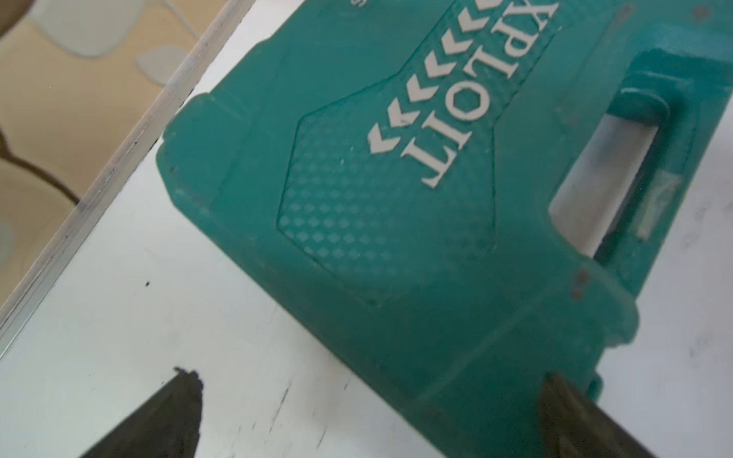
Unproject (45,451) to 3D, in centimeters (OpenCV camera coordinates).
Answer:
(-15.5, 9.9, 17.5)

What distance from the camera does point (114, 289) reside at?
195 mm

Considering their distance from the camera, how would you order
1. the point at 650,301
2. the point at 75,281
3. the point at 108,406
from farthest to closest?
the point at 75,281
the point at 108,406
the point at 650,301

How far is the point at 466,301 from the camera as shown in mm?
115

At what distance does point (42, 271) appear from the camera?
223 mm

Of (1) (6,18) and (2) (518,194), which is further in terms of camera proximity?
(1) (6,18)

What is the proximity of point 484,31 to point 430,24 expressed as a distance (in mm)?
24

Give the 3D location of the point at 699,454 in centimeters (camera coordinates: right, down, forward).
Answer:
(13.1, 8.2, 13.9)

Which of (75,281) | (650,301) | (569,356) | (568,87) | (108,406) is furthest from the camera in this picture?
(75,281)

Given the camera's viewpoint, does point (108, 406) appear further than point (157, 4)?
No

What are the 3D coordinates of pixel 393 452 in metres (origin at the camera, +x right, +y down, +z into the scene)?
(0.012, 0.089, 0.154)

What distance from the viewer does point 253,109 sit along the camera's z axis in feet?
0.480

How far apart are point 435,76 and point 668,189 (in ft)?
0.330

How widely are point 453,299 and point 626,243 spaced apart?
0.236 feet

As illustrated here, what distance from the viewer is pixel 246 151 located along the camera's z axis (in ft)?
0.463

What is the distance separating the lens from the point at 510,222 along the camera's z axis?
0.393 feet

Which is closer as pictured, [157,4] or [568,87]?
[568,87]

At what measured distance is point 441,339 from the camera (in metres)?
0.113

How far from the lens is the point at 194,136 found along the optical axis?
14.6 cm

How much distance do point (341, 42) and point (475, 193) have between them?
0.089 metres

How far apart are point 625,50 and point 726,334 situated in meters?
0.122

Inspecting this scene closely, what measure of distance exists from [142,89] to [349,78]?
210 millimetres

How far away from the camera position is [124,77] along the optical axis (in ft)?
0.811
